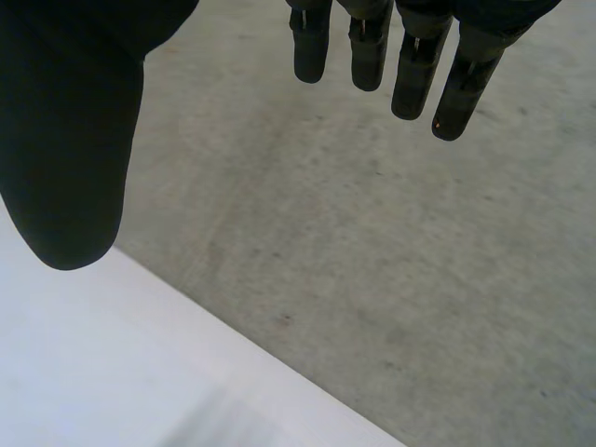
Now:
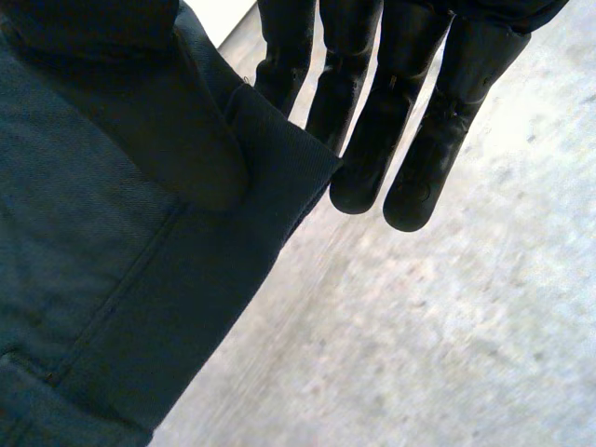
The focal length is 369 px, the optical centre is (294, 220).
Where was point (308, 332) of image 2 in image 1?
[306, 109]
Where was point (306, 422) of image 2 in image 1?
[308, 188]
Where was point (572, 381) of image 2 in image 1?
[548, 128]
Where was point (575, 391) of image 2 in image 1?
[548, 136]
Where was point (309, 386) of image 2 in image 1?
[309, 158]
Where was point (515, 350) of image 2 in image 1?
[502, 107]
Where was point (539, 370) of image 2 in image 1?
[521, 122]
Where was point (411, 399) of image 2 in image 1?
[403, 158]
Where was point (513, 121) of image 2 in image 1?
out of view
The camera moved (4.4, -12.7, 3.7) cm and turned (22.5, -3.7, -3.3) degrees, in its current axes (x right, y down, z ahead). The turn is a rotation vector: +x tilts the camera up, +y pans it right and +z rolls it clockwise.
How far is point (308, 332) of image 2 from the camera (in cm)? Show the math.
Same point in image 1: (306, 109)
Lens distortion: small
Corrected for the turn = (306, 109) rotated by (-22.5, 3.7, 3.3) degrees = (331, 259)
Shift in y = 259 − 332 = -73 px
Pixels from centre = 259 − 220 = 39 px
Depth = (focal length × move down − pixels from centre × move ahead) / shift = (369 × (-12.7) − 39 × 3.7) / (-73) = (-4686.3 − 144.3) / (-73) = -4830.6 / (-73) = 66.2 cm
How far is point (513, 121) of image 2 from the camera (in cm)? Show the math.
Same point in image 1: out of view, so can't triangulate
Depth ≈ 68.7 cm
